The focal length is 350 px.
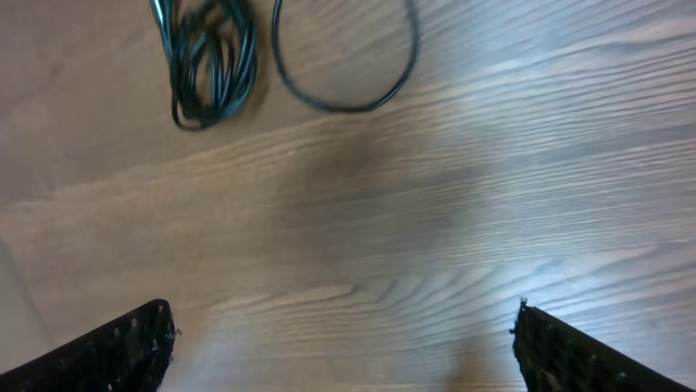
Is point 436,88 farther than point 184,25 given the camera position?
No

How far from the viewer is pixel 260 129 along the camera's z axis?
0.33 m

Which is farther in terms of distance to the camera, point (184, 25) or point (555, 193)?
point (184, 25)

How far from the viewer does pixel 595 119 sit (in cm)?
25.9

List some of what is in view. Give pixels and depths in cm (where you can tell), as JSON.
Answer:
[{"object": "wooden table", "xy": [457, 218], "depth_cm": 30.5}, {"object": "cables", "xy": [212, 60]}]

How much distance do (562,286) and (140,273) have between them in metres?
0.45

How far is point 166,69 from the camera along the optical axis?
0.33 metres

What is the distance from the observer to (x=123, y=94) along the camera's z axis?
35.4cm

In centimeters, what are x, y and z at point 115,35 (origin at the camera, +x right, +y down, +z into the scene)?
(-22.5, -15.5, 33.8)

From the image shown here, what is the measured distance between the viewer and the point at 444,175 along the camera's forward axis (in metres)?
0.30

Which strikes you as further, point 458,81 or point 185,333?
point 185,333

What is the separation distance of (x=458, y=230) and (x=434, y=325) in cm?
10.0

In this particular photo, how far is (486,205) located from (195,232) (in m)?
0.29

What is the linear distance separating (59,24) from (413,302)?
44.5 centimetres

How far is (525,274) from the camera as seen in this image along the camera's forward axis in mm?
305

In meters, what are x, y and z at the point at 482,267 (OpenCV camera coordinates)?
(0.118, 0.063, 0.312)

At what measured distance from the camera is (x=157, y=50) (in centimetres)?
33.1

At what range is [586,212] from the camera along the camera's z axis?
0.28m
